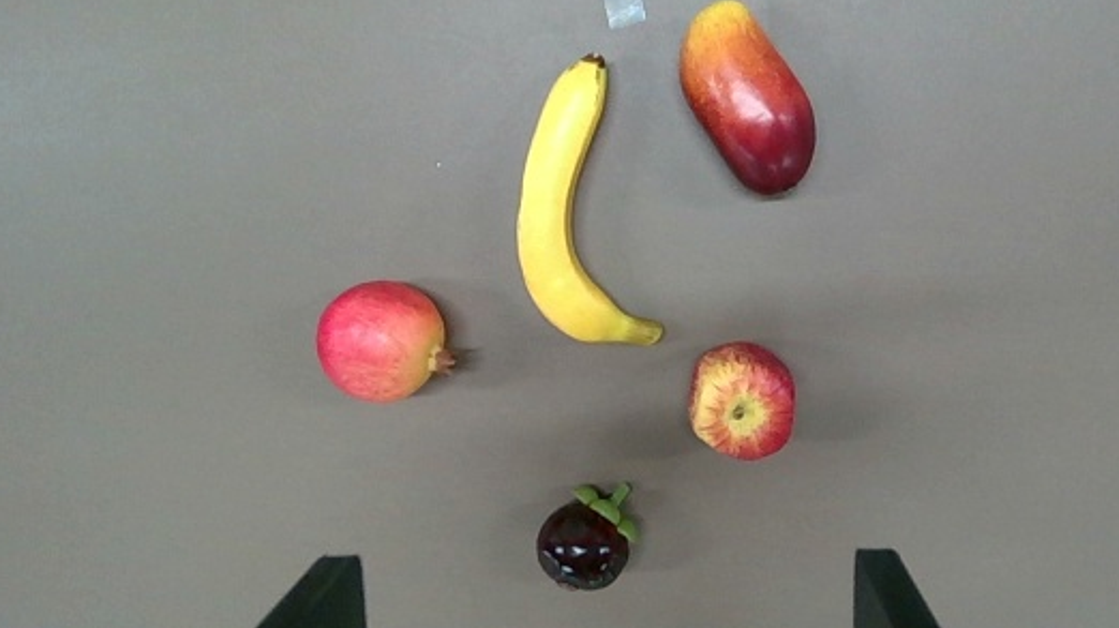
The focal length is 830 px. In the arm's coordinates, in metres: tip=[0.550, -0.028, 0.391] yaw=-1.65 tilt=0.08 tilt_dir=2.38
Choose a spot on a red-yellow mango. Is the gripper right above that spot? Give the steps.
Red-yellow mango: pixel (747, 95)
Going straight down, the gripper lands at: (682, 261)
Error right in the picture ≈ 0.041 m
Error up in the picture ≈ 0.107 m
Picture right, in the arm's axes = (cos(yaw), sin(yaw)) = (cos(-1.65), sin(-1.65)) = (-0.079, -0.997)
Picture up, in the arm's axes = (-sin(yaw), cos(yaw)) = (0.997, -0.079)
Move = error right × picture right + error up × picture up = 0.041 × (-0.079, -0.997) + 0.107 × (0.997, -0.079) = (0.103, -0.049) m
New position = tip + move = (0.550, -0.028) + (0.103, -0.049) = (0.653, -0.077) m
Length of the move = √(0.103² + (-0.049)²) = 0.114 m
Lined up (within 0.02 m)? 0.114 ≥ 0.02, so no
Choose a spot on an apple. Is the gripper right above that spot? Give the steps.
Apple: pixel (744, 401)
Going straight down, the gripper lands at: (682, 261)
Error right in the picture ≈ 0.038 m
Error up in the picture ≈ -0.076 m
Picture right, in the arm's axes = (cos(yaw), sin(yaw)) = (cos(-1.65), sin(-1.65)) = (-0.079, -0.997)
Picture up, in the arm's axes = (-sin(yaw), cos(yaw)) = (0.997, -0.079)
Move = error right × picture right + error up × picture up = 0.038 × (-0.079, -0.997) + (-0.076) × (0.997, -0.079) = (-0.079, -0.032) m
New position = tip + move = (0.550, -0.028) + (-0.079, -0.032) = (0.471, -0.060) m
Length of the move = √((-0.079)² + (-0.032)²) = 0.085 m
Lined up (within 0.02 m)? 0.085 ≥ 0.02, so no
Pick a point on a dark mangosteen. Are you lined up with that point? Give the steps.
Dark mangosteen: pixel (584, 541)
Going straight down, the gripper lands at: (682, 261)
Error right in the picture ≈ -0.065 m
Error up in the picture ≈ -0.176 m
Picture right, in the arm's axes = (cos(yaw), sin(yaw)) = (cos(-1.65), sin(-1.65)) = (-0.079, -0.997)
Picture up, in the arm's axes = (-sin(yaw), cos(yaw)) = (0.997, -0.079)
Move = error right × picture right + error up × picture up = -0.065 × (-0.079, -0.997) + (-0.176) × (0.997, -0.079) = (-0.170, 0.079) m
New position = tip + move = (0.550, -0.028) + (-0.170, 0.079) = (0.380, 0.051) m
Length of the move = √((-0.170)² + 0.079²) = 0.187 m
Lined up (within 0.02 m)? 0.187 ≥ 0.02, so no
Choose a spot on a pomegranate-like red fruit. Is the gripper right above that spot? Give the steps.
Pomegranate-like red fruit: pixel (384, 339)
Going straight down, the gripper lands at: (682, 261)
Error right in the picture ≈ -0.180 m
Error up in the picture ≈ -0.035 m
Picture right, in the arm's axes = (cos(yaw), sin(yaw)) = (cos(-1.65), sin(-1.65)) = (-0.079, -0.997)
Picture up, in the arm's axes = (-sin(yaw), cos(yaw)) = (0.997, -0.079)
Move = error right × picture right + error up × picture up = -0.180 × (-0.079, -0.997) + (-0.035) × (0.997, -0.079) = (-0.021, 0.182) m
New position = tip + move = (0.550, -0.028) + (-0.021, 0.182) = (0.529, 0.154) m
Length of the move = √((-0.021)² + 0.182²) = 0.183 m
Lined up (within 0.02 m)? 0.183 ≥ 0.02, so no
